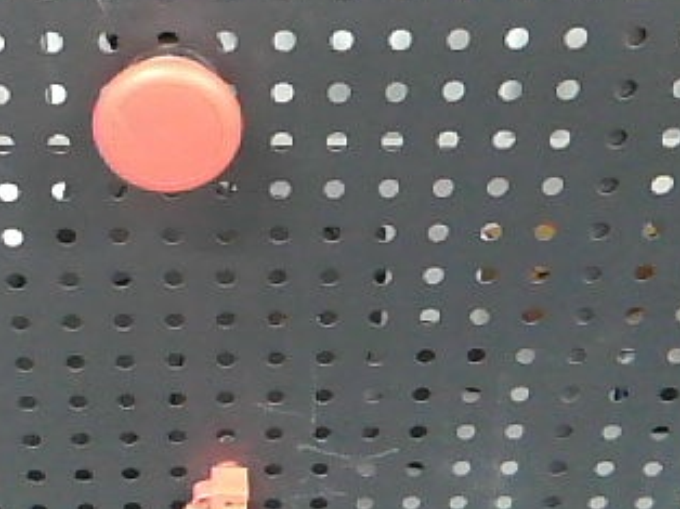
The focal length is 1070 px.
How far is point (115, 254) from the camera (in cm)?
31.9
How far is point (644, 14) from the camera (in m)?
0.288
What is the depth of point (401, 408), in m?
0.348
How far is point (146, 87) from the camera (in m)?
0.270
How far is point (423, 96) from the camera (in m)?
0.295
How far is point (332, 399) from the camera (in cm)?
34.6
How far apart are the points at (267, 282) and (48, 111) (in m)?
0.085
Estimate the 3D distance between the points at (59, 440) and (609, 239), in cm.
18.6
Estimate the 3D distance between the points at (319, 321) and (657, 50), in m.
0.127
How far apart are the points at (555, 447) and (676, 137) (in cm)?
11.9
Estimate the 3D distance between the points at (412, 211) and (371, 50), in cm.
5.3
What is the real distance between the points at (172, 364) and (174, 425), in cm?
2.4
